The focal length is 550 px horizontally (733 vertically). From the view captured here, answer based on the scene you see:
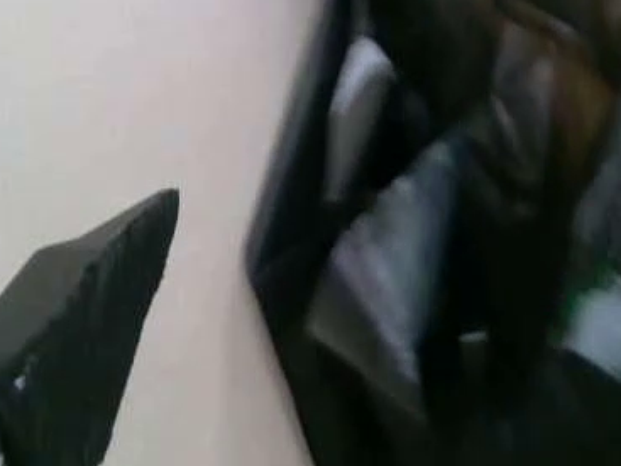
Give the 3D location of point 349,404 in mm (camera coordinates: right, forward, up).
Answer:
(27, 377, -87)

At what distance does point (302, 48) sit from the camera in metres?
0.392

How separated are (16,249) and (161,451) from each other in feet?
0.408

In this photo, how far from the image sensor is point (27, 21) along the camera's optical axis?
12.32 inches

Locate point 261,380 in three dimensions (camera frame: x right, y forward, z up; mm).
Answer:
(-33, 384, -75)

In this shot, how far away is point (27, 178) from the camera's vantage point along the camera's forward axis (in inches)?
12.42

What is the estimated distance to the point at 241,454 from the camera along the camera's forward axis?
0.379 metres

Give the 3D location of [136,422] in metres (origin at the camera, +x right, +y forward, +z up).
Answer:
(-0.106, 0.347, -0.086)

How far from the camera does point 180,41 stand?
13.87 inches

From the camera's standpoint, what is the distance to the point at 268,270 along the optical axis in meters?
0.356

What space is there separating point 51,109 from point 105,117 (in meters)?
0.029

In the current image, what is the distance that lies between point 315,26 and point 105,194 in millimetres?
166

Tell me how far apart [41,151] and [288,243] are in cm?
14.9

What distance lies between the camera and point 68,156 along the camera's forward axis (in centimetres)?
32.5

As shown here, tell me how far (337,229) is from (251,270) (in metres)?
0.062

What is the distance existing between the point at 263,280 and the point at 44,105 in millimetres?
146

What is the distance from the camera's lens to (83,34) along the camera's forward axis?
1.071 feet

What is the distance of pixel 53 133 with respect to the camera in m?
0.321
